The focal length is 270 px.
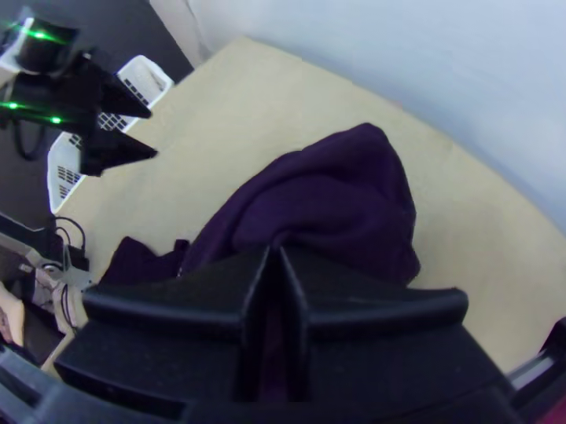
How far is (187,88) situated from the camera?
60.1 centimetres

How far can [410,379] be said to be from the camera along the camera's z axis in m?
0.031

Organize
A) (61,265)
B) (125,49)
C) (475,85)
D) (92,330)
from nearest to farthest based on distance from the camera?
(92,330), (475,85), (61,265), (125,49)

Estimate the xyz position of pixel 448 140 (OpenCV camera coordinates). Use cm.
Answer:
(26.4, -10.5, 36.1)

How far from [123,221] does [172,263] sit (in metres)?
0.187

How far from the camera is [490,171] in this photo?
0.321 m

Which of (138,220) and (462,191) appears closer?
(462,191)

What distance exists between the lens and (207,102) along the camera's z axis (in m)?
0.551

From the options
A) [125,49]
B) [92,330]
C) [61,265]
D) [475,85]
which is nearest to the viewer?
[92,330]

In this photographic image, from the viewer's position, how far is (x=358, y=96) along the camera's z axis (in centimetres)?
44.2

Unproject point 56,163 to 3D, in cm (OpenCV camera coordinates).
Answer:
(-86.9, -15.4, 75.2)

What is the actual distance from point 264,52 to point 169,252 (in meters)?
0.502

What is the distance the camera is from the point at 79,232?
0.525 metres

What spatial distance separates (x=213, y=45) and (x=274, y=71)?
0.573 meters

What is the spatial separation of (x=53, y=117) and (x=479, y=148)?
0.608 m

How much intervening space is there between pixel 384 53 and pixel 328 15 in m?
0.128

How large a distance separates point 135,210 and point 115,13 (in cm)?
128.2

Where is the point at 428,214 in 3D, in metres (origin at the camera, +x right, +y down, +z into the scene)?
(0.198, 0.008, 0.333)

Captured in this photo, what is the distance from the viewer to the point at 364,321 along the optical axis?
3.8 cm

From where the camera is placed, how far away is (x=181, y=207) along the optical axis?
1.492ft

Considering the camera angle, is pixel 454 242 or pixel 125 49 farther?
pixel 125 49

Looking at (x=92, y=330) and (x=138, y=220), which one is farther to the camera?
(x=138, y=220)

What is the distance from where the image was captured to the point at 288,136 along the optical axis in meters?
0.449
